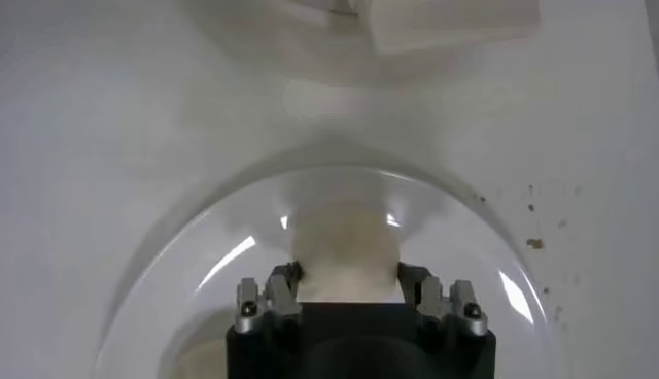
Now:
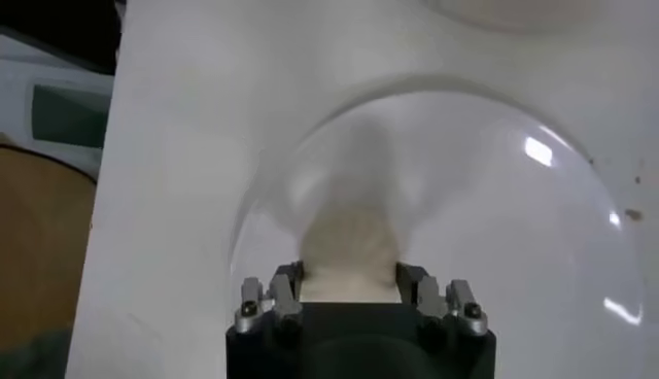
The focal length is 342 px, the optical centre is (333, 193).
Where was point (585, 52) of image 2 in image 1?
[451, 90]
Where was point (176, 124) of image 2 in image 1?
[9, 258]
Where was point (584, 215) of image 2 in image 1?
[484, 261]
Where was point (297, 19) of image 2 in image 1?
[138, 111]
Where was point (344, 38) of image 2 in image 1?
[195, 123]
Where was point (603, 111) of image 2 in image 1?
[483, 146]
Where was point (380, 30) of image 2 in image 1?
[234, 107]
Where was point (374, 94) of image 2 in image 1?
[239, 176]
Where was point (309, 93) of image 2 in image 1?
[165, 190]
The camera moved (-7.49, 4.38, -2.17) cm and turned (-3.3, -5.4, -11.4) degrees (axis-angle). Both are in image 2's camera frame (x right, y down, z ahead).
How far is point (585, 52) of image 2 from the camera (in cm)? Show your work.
Match in image 1: (451, 90)
Lens distortion: small
With the camera's turn undone = (451, 90) rotated by (3.3, 5.4, 11.4) degrees = (512, 94)
Shift in x = 512 - 585 = -73 px
Pixels from centre = 512 - 333 = 179 px
Depth = (focal length * move right - pixels from centre * move ahead) / shift = (342 * (-7.49) - 179 * (-2.17)) / (-73) = (-2561.58 - (-388.43)) / (-73) = -2173.15 / (-73) = 29.8 cm
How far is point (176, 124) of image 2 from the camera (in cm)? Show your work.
Match in image 1: (9, 258)
Lens distortion: small
With the camera's turn undone = (9, 258) rotated by (3.3, 5.4, 11.4) degrees = (62, 177)
Shift in x = 62 - 176 = -114 px
Pixels from centre = 62 - 333 = -271 px
Depth = (focal length * move right - pixels from centre * move ahead) / shift = (342 * (-7.49) - (-271) * (-2.17)) / (-114) = (-2561.58 - 588.07) / (-114) = -3149.65 / (-114) = 27.6 cm
